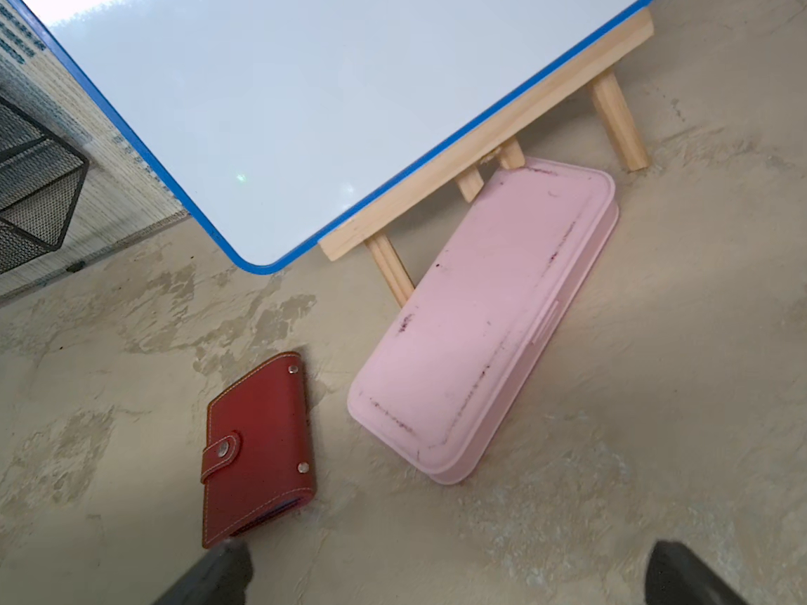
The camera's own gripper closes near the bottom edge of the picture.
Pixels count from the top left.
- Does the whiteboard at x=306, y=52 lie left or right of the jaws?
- left
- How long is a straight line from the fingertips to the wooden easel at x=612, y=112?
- about 28.2 cm
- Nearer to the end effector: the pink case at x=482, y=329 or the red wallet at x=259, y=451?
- the pink case
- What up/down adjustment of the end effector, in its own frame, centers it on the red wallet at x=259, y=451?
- down 13.5 cm
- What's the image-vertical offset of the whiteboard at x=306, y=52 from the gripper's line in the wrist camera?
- up 8.6 cm
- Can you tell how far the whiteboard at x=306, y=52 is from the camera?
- about 25.5 cm
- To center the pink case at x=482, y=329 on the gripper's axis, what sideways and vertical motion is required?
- right 1.8 cm and down 4.8 cm
